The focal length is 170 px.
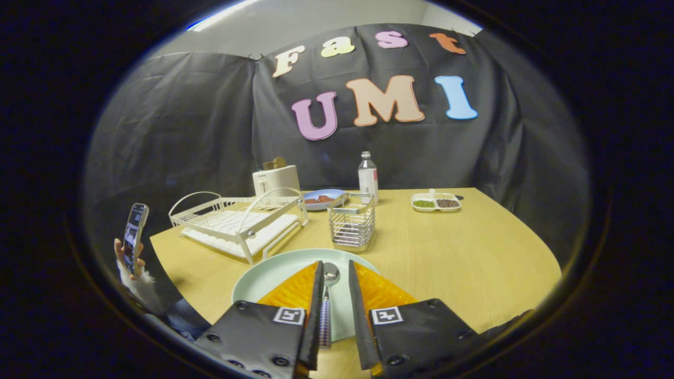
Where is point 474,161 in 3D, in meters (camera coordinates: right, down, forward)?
(0.602, -0.179, 0.585)

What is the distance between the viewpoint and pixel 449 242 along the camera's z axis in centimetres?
28.6

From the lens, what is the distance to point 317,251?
265mm

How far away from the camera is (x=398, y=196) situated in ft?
2.028

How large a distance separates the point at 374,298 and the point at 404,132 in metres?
0.797

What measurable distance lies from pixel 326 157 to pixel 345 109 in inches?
12.46

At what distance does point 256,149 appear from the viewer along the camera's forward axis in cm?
107.0

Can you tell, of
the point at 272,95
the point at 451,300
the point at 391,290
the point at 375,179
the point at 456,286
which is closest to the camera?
the point at 391,290

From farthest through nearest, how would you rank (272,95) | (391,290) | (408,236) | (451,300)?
1. (272,95)
2. (408,236)
3. (451,300)
4. (391,290)

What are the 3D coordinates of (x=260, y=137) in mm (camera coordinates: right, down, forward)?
(-552, -467, 1034)

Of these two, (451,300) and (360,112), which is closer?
(451,300)

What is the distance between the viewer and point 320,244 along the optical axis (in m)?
0.354

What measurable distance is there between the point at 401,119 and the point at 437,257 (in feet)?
2.309

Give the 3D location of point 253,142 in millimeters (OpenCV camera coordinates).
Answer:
(-622, -443, 1059)

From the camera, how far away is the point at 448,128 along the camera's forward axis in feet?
1.994

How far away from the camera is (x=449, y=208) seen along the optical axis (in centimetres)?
41.9

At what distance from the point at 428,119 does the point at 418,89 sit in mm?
189

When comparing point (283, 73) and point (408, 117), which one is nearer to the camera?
point (408, 117)

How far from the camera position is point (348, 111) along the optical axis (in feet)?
2.556

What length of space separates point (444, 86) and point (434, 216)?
0.713 meters

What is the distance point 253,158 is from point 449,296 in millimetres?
1257

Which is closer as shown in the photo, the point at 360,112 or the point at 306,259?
the point at 306,259

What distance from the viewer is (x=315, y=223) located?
46.2 cm
